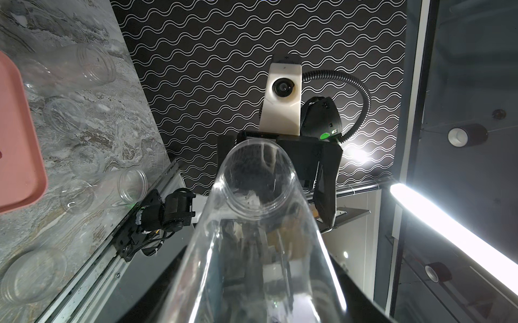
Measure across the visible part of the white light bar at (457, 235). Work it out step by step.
Physical span ≈ 5.5 cm
Opposite edges: (452, 243), (464, 227)
Apparent span = √((464 - 452)² + (243 - 227)²) = 20 px
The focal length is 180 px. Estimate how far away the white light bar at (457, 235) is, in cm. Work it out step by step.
Depth = focal length · physical span / apparent span = 180 · 5.5 / 20 = 49.5 cm
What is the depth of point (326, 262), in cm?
7.3
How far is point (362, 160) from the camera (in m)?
0.76
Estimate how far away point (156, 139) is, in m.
0.65
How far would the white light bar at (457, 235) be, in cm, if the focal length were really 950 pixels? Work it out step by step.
Depth = focal length · physical span / apparent span = 950 · 5.5 / 20 = 261.2 cm
